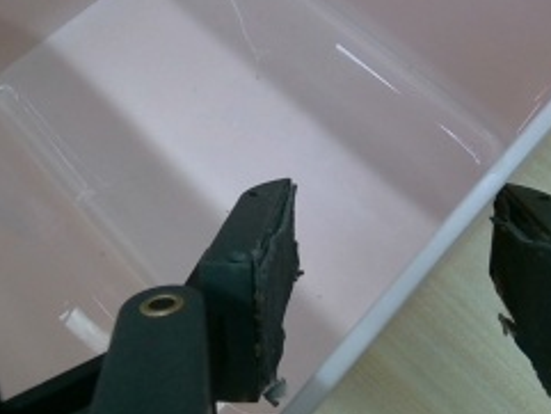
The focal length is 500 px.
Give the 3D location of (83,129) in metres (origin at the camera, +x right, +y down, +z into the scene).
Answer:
(-0.084, -0.035, 0.236)

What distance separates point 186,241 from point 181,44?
3.78 inches

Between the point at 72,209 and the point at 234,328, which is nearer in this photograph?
the point at 234,328

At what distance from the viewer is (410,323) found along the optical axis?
0.182 metres

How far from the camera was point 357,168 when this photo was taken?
0.205 m

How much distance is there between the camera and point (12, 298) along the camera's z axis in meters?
0.216

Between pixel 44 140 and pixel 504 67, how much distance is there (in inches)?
7.99

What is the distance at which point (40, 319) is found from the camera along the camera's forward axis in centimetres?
21.1

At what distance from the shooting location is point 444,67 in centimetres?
21.3

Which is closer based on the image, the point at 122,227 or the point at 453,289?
the point at 453,289

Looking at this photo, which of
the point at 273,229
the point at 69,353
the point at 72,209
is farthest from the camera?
the point at 72,209

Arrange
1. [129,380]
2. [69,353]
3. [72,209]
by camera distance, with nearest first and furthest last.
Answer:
1. [129,380]
2. [69,353]
3. [72,209]

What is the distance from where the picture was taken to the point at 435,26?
20.8cm

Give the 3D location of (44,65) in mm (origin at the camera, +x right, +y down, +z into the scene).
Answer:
(-108, -68, 251)

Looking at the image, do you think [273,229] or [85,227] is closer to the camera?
[273,229]

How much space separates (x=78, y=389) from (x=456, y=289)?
0.148 meters

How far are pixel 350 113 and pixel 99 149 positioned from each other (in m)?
0.111

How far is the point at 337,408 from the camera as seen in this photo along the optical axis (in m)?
0.178

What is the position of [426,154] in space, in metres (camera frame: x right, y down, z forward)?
(0.064, -0.022, 0.202)

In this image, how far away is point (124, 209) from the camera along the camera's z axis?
0.219 meters

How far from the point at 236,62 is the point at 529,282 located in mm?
183

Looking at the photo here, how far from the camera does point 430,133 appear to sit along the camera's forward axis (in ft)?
0.669

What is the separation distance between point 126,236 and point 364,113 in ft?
0.367
